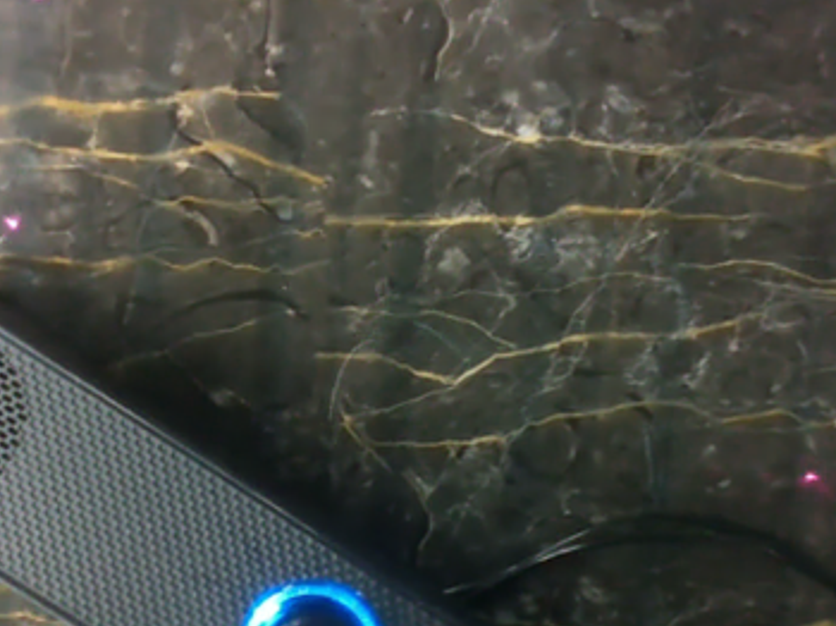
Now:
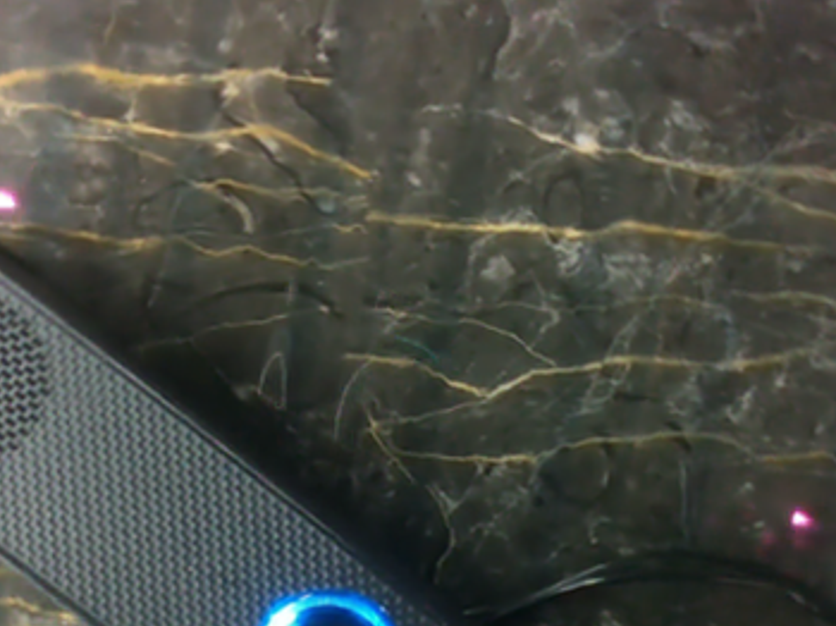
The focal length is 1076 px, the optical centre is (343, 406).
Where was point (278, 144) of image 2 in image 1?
[234, 158]
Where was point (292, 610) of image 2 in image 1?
[274, 602]
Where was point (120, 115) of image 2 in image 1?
[83, 144]
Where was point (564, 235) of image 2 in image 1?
[515, 223]
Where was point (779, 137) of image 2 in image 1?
[714, 112]
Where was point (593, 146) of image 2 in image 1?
[535, 136]
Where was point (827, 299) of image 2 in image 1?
[773, 264]
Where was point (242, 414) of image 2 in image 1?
[217, 421]
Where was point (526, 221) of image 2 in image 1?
[477, 212]
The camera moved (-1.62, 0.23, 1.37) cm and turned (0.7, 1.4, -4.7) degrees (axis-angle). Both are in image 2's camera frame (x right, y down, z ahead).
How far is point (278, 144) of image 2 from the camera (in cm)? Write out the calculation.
Match in image 1: (234, 158)
Lens distortion: small
With the camera's turn undone = (234, 158) rotated by (-0.7, -1.4, 4.7) degrees = (228, 162)
Disparity in x = 228 - 278 = -50 px
Pixels from centre = 228 - 343 = -115 px
Depth = (focal length * move right - pixels from centre * move ahead) / disparity = (1076 * (-1.62) - (-115) * 1.37) / (-50) = (-1743.12 - (-157.55)) / (-50) = -1585.57 / (-50) = 31.7 cm
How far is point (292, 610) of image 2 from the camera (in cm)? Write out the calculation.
Match in image 1: (274, 602)
Lens distortion: small
With the camera's turn undone = (274, 602) rotated by (-0.7, -1.4, 4.7) degrees = (231, 609)
Disparity in x = 231 - 292 = -61 px
Pixels from centre = 231 - 343 = -112 px
Depth = (focal length * move right - pixels from centre * move ahead) / disparity = (1076 * (-1.62) - (-112) * 1.37) / (-61) = (-1743.12 - (-153.44)) / (-61) = -1589.68 / (-61) = 26.1 cm
